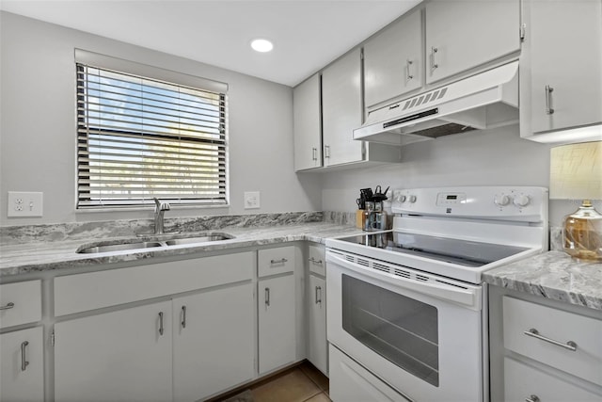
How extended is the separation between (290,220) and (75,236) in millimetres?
1503

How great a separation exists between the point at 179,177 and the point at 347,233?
1290 mm

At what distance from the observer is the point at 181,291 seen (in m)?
1.45

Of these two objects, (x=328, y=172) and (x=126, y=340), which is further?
(x=328, y=172)

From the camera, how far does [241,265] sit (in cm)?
164

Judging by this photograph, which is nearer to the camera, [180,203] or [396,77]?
[396,77]

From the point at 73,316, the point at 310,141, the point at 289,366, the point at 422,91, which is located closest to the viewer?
the point at 73,316

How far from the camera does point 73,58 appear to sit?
1.69 m

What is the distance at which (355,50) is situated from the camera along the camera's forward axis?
74.8 inches

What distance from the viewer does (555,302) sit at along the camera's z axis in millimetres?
822

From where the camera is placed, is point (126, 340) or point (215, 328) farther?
point (215, 328)

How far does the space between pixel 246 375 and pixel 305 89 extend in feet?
7.01

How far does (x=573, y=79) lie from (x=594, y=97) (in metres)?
0.10

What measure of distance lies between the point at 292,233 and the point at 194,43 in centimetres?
143

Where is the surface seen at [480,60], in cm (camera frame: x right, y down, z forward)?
(81, -63, 126)

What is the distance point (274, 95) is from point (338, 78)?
2.17 ft

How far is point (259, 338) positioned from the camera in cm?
171

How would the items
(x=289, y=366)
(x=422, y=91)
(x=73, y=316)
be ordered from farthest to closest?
(x=289, y=366), (x=422, y=91), (x=73, y=316)

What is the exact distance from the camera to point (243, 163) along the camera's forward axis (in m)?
2.30

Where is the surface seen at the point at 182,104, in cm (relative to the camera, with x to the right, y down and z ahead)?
(-89, -73, 209)

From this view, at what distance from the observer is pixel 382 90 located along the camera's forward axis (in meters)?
1.71

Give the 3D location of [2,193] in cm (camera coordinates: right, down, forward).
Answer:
(-160, -4, 150)

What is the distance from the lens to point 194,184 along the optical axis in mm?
2125
